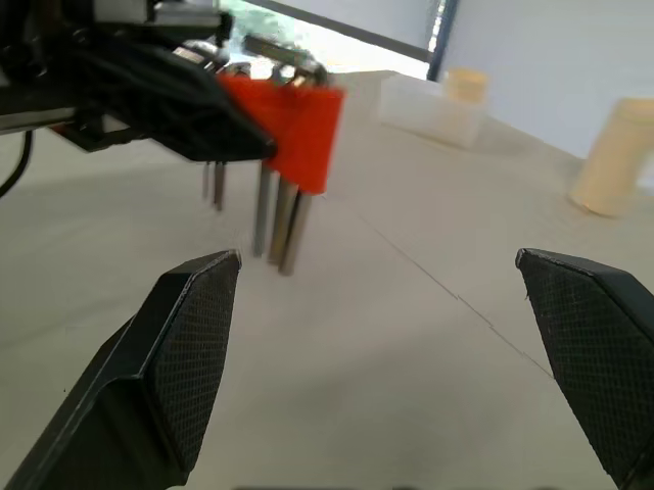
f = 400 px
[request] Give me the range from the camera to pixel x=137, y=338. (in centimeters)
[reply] That's 6 cm.
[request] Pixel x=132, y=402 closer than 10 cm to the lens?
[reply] Yes
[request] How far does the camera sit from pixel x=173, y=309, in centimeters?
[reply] Roughly 7 cm from the viewpoint.
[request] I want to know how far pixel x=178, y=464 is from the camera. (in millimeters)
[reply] I'd say 67 mm.
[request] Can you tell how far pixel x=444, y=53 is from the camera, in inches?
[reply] Approximately 38 in.
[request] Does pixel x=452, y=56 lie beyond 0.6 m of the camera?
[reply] Yes
